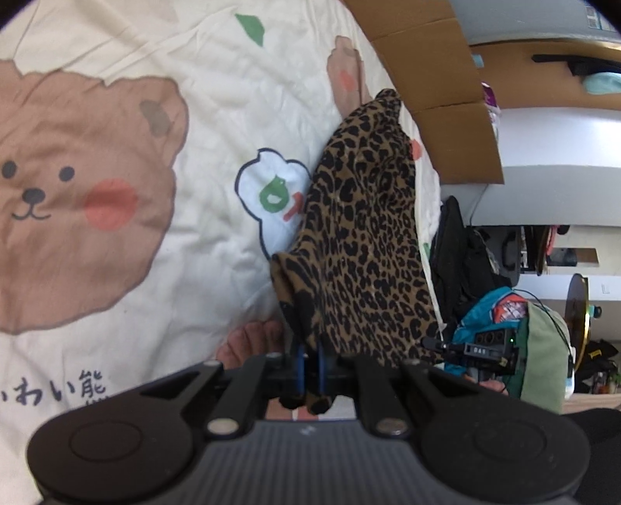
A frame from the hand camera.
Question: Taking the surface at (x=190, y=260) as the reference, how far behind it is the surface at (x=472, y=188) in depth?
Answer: That's about 50.6 cm.

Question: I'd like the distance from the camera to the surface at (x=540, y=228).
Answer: That's 80.6 cm.

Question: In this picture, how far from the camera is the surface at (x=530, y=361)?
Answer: It's roughly 59.3 cm from the lens.

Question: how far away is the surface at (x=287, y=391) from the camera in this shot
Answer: 9.8 cm.

